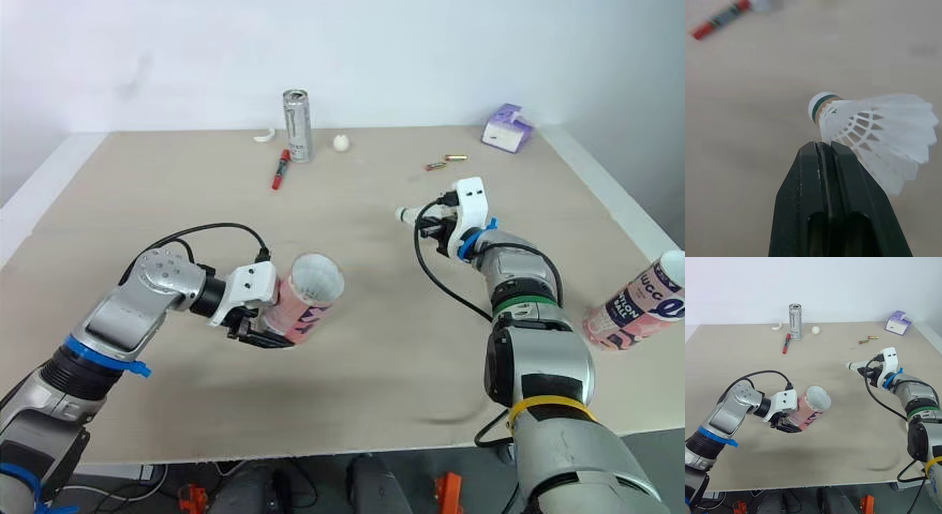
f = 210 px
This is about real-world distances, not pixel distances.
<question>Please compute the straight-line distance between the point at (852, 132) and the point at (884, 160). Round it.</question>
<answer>around 1 inch</answer>
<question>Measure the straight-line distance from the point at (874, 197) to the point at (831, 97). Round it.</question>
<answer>around 4 inches</answer>
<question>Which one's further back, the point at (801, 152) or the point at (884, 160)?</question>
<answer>the point at (884, 160)</answer>
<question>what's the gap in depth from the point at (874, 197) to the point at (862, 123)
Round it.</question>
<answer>around 3 inches</answer>
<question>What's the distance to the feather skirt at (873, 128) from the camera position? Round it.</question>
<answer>around 6 inches</answer>
